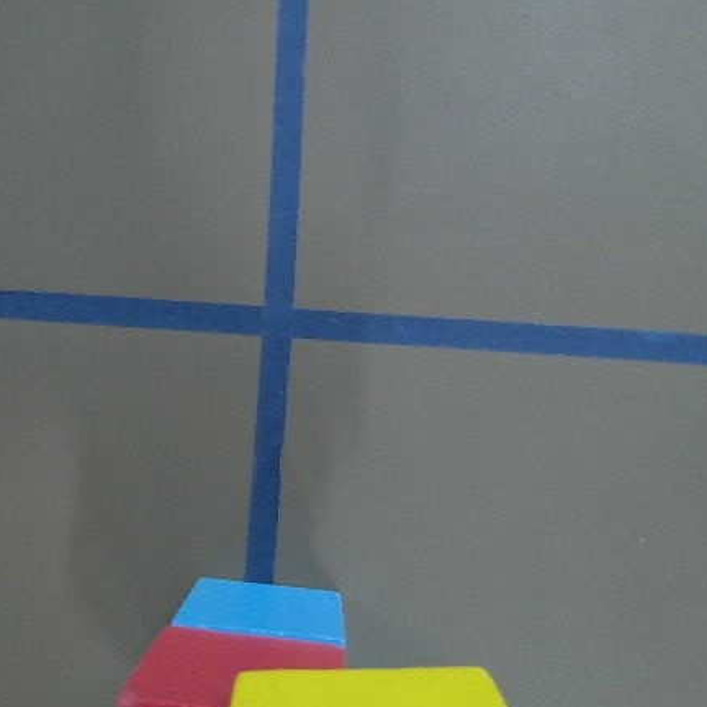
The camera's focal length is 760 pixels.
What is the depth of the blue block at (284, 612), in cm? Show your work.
Actual size ≈ 4.7 cm
Edges: (186, 600), (342, 620)
Apparent size = √((342 - 186)² + (620 - 600)²) = 157 px
Distance = focal length × actual size / apparent size = 760 × 4.7 / 157 = 22.8 cm
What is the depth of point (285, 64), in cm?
25.7
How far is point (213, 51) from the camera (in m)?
0.258
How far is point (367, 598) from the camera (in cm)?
25.7
